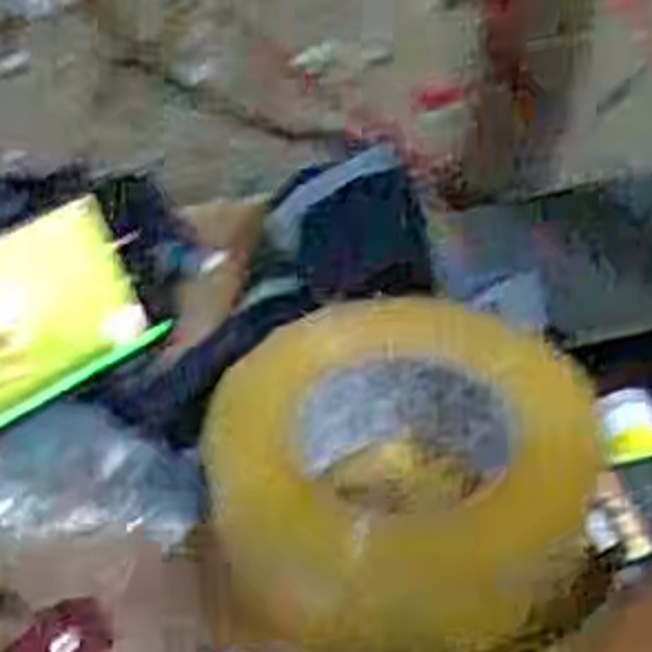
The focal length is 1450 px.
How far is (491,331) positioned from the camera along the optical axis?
1.922 ft

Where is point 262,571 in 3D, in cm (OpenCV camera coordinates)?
(-2.3, 9.1, 53.2)

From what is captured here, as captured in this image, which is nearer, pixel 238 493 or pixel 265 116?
pixel 238 493

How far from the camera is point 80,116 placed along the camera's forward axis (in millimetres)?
651

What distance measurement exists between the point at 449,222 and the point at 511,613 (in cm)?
25.2

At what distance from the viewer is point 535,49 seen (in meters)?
0.676

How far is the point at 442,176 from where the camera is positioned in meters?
0.697

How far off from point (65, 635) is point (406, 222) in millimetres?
287

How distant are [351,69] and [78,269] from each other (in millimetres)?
166

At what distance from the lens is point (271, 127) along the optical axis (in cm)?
68.0

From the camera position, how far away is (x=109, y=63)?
633mm

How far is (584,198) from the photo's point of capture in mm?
734

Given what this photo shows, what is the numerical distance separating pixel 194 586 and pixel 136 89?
235 mm

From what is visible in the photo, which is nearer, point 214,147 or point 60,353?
point 60,353

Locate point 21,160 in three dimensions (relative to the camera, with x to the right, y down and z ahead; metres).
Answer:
(-0.130, -0.070, 0.625)

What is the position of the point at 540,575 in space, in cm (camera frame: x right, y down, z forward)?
(7.8, 9.1, 52.2)

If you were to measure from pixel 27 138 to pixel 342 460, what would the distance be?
0.213 meters

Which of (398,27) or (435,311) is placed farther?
(398,27)

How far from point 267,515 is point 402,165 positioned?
0.676 feet

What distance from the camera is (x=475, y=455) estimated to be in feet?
1.864

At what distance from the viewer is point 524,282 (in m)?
0.738
